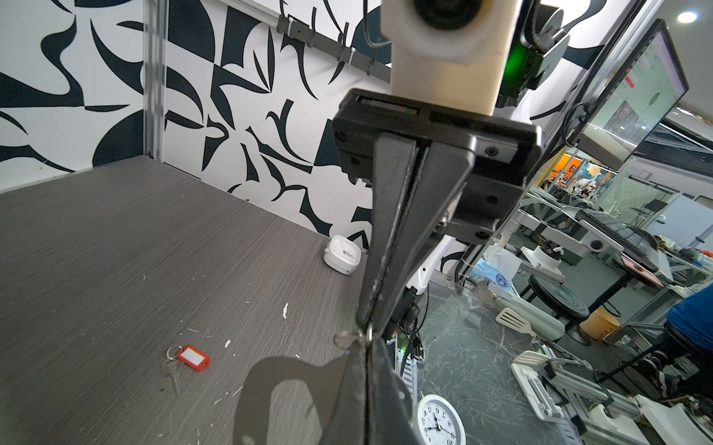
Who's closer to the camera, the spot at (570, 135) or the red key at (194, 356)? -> The red key at (194, 356)
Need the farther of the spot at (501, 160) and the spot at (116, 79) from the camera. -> The spot at (116, 79)
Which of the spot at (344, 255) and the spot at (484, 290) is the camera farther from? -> The spot at (484, 290)
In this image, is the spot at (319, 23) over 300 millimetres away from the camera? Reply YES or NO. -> YES
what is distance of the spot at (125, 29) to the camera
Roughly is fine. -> Around 583 millimetres
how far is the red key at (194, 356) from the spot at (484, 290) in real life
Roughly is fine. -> Around 752 millimetres
